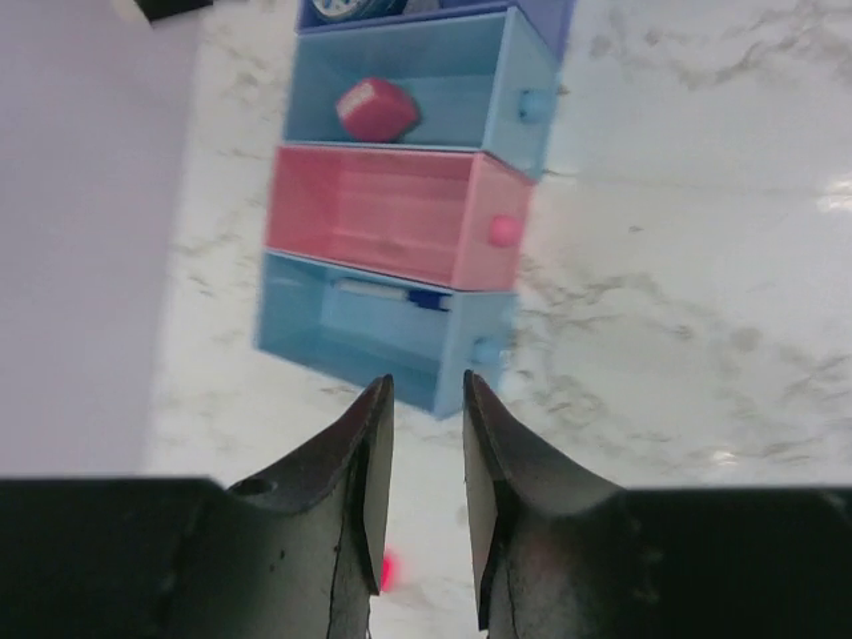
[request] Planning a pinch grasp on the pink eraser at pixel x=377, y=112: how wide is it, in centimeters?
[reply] 4.6 cm or so.
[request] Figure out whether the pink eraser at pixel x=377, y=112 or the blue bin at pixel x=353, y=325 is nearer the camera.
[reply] The pink eraser, I think.
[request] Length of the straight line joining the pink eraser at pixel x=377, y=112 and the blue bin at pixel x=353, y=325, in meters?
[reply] approx 0.171 m
